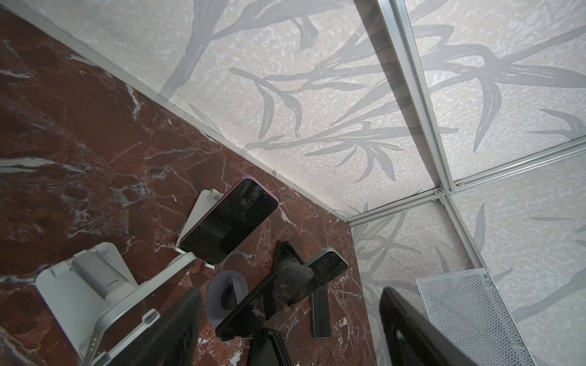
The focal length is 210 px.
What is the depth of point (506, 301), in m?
0.570
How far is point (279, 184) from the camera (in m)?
0.588
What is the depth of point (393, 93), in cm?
44.4
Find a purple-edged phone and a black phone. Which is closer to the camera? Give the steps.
Purple-edged phone: at (247, 205), depth ~ 29.5 cm
Black phone: at (320, 304), depth ~ 52.4 cm
Compare the depths: 29.5 < 52.4
Closer to the camera: purple-edged phone
